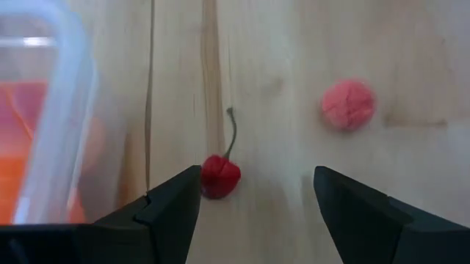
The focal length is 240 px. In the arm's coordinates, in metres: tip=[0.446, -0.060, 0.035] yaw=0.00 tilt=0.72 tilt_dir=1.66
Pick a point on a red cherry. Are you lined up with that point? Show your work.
Red cherry: at (219, 176)
Spot straight below the gripper: (258, 185)
Offset right in the image ~ -0.020 m
Offset up in the image ~ 0.002 m
Image right, in the arm's axes = (cos(yaw), sin(yaw)) = (cos(0.00), sin(0.00)) = (1.000, 0.000)
Image up, in the arm's axes = (-sin(yaw), cos(yaw)) = (0.000, 1.000)
Move = offset right * image right + offset up * image up = -0.020 * (1.000, 0.000) + 0.002 * (0.000, 1.000) = (-0.020, 0.002) m
New position = tip + move = (0.446, -0.060) + (-0.020, 0.002) = (0.426, -0.058) m
Length of the move = sqrt((-0.020)**2 + 0.002**2) = 0.02010 m
Lined up (within 0.02 m)? 0.02010 >= 0.02, so no
